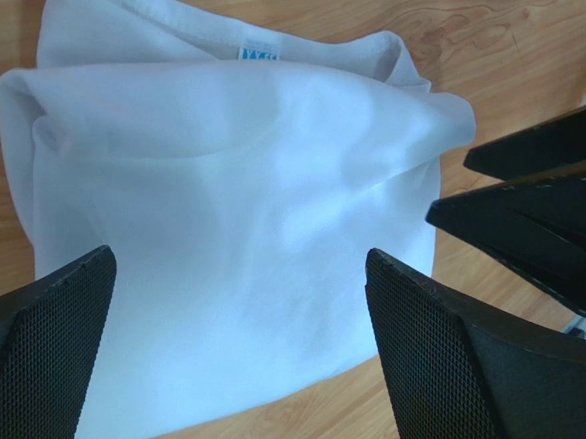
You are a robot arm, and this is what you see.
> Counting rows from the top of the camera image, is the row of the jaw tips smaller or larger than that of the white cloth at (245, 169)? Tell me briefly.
The row number is larger for the jaw tips.
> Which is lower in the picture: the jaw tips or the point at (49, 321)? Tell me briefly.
In the picture, the point at (49, 321) appears lower than the jaw tips.
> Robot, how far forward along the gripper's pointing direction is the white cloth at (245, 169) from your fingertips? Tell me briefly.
About 5.9 cm.
